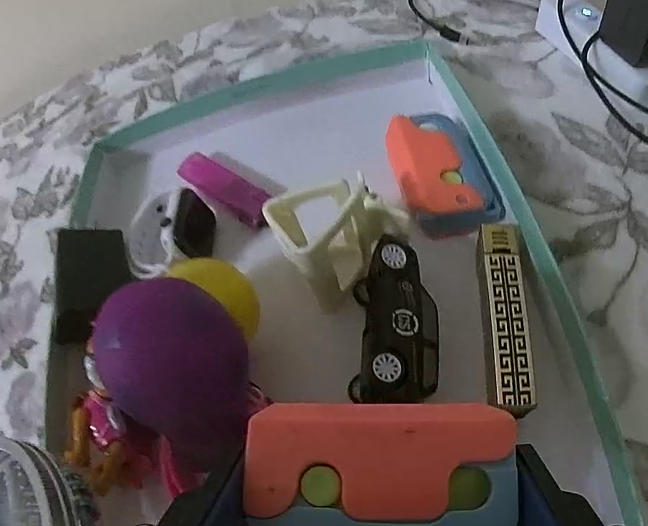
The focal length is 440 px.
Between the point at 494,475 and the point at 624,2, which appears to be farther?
the point at 624,2

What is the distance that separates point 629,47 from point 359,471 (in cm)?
29.4

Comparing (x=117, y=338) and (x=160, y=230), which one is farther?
(x=160, y=230)

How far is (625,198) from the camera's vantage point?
0.197 m

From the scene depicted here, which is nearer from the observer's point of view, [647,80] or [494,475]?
[494,475]

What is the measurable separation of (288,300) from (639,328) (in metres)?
0.163

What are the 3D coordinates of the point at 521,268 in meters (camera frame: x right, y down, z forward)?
(0.084, 0.000, 0.176)

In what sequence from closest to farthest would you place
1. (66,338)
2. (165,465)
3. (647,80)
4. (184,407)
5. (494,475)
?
(494,475) → (184,407) → (165,465) → (66,338) → (647,80)

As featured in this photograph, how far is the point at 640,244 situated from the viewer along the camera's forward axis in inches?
7.16

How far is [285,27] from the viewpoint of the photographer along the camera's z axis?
0.351 m

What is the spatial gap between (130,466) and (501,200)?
20.3 centimetres

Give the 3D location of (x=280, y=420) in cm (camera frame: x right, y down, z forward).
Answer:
(-1.2, 3.9, 10.7)

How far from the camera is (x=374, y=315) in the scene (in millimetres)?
158

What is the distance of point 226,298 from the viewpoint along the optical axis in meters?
0.168

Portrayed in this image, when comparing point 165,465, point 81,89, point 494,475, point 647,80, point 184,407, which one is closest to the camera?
point 494,475

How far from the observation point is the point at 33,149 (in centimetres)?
35.7

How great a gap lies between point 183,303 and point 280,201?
0.180ft

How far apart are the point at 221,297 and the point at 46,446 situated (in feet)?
0.359

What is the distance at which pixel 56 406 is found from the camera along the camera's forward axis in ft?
0.568

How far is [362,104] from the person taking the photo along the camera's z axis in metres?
0.264

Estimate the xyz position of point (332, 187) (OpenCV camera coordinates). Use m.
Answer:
(0.003, -0.029, 0.167)

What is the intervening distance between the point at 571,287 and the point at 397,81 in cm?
17.0

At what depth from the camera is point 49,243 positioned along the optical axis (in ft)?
0.894
